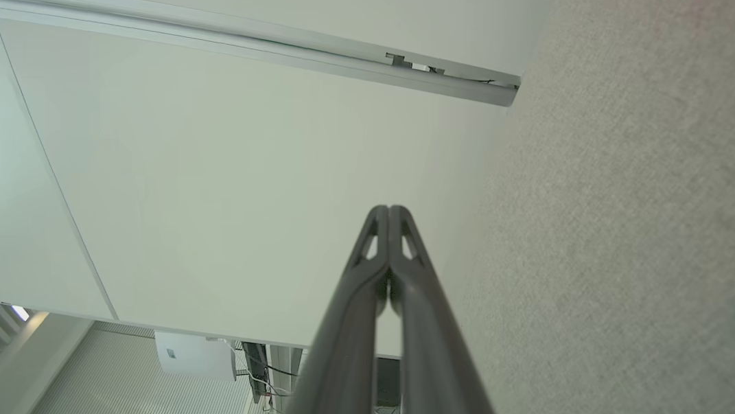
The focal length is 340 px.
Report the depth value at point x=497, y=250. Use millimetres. Approximately 305mm.
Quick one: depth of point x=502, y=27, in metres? The depth is 0.539m.
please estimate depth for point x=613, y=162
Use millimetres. It's roughly 174mm from the lens.
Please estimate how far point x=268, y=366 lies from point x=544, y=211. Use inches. approx 57.4in
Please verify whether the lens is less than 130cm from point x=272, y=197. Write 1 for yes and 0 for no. 1
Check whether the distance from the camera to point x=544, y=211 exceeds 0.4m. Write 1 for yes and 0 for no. 0
